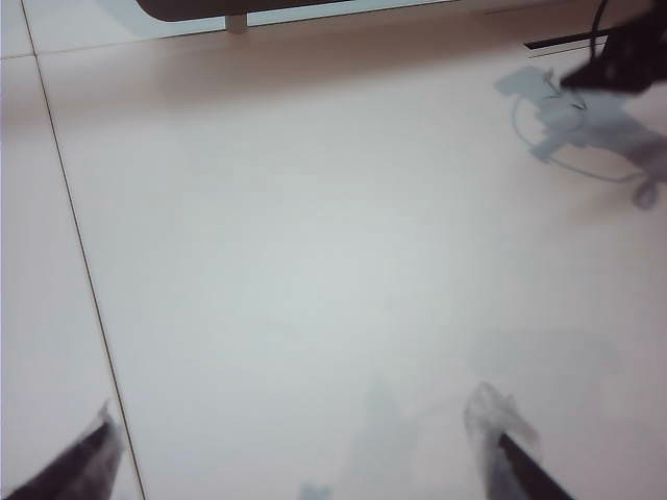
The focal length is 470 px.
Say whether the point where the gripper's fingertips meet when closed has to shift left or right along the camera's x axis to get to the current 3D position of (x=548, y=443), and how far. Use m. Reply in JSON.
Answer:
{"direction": "right", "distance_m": 0.128}

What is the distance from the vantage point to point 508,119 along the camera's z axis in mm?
476

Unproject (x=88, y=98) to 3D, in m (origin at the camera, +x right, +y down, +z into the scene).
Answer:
(-0.226, -0.136, 0.423)

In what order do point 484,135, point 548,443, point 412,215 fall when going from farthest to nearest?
point 484,135, point 412,215, point 548,443

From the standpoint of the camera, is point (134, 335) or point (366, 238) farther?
point (366, 238)

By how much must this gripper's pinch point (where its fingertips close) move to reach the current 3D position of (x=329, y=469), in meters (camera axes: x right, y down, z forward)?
(0.003, 0.078, 0.157)

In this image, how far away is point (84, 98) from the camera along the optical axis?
1.385 ft

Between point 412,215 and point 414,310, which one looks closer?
point 414,310

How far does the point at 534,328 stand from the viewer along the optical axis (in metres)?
0.322

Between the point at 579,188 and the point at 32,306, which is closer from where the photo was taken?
the point at 32,306

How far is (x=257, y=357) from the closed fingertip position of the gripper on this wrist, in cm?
19.8

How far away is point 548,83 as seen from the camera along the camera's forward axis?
52.6 cm

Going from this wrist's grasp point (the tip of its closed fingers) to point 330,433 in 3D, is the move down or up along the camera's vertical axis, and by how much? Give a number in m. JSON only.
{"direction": "down", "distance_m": 0.064}

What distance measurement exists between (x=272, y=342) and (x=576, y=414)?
0.621ft

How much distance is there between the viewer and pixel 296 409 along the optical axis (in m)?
0.269

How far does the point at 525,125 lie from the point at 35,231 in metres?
0.433

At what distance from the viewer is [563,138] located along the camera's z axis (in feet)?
1.527

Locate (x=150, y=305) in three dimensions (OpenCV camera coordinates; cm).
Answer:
(-12.1, 3.5, 30.1)

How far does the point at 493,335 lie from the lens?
315 millimetres

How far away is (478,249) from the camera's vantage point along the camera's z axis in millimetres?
362

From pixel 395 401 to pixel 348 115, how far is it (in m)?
0.279

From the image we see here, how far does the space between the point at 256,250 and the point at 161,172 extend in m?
0.110

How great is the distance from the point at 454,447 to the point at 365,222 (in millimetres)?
172

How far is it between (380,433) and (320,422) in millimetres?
35

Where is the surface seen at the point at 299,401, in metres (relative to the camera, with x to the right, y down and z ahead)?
(-0.025, 0.087, 0.273)

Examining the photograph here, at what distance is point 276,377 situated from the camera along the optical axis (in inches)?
11.03

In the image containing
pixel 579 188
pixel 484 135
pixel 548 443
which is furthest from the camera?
pixel 484 135
